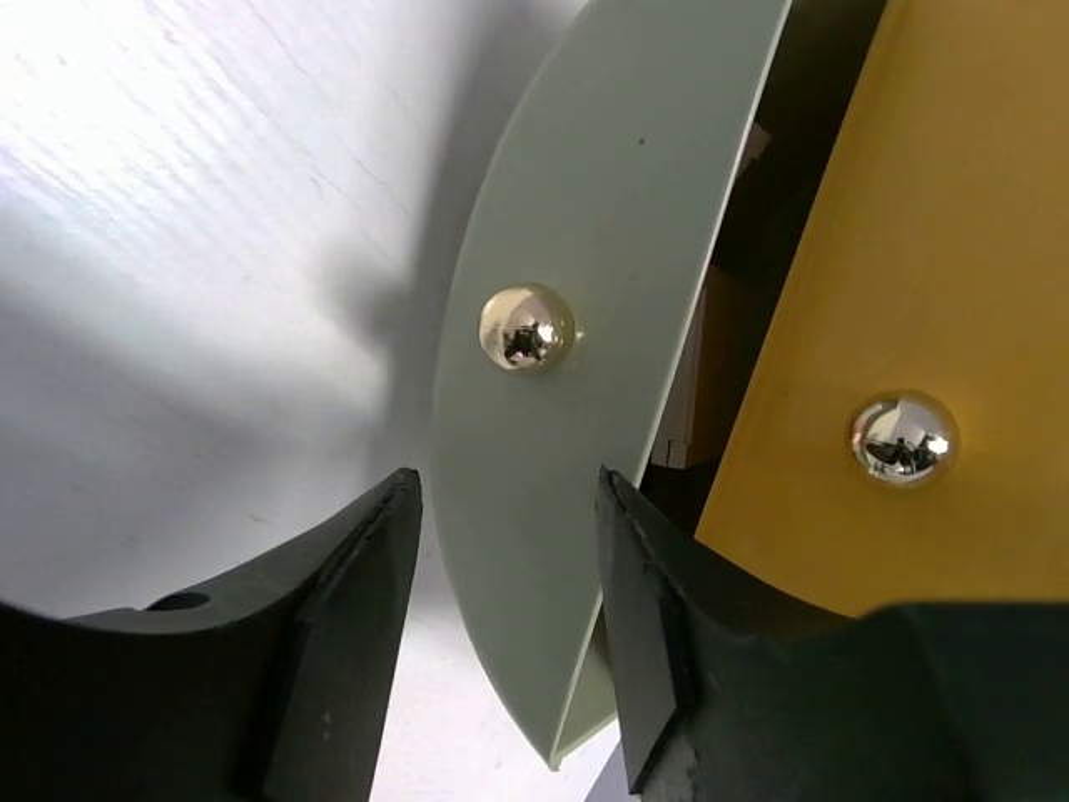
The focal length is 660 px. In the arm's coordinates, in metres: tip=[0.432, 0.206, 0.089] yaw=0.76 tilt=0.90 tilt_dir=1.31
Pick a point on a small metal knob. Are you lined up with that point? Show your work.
Small metal knob: at (525, 324)
Spot straight below the gripper: (335, 389)
Offset right in the picture ≈ 0.013 m
Offset up in the picture ≈ 0.033 m
Picture right, in the arm's axes = (cos(yaw), sin(yaw)) = (cos(0.76), sin(0.76)) = (0.725, 0.689)
Picture up, in the arm's axes = (-sin(yaw), cos(yaw)) = (-0.689, 0.725)
Move = offset right × picture right + offset up × picture up = 0.013 × (0.725, 0.689) + 0.033 × (-0.689, 0.725) = (-0.013, 0.033) m
Goal = tip + move = (0.432, 0.206) + (-0.013, 0.033) = (0.419, 0.239) m
Distance to move = √((-0.013)² + 0.033²) = 0.035 m
Lined up (within 0.02 m)? 0.035 ≥ 0.02, so no
